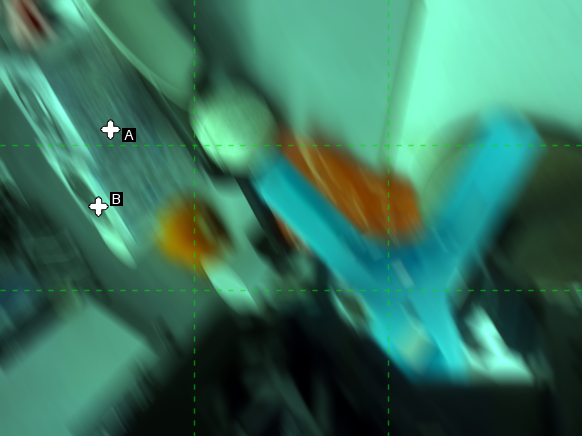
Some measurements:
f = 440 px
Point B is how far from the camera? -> 59.0 cm
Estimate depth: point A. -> 49.0 cm
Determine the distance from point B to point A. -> 13.9 cm
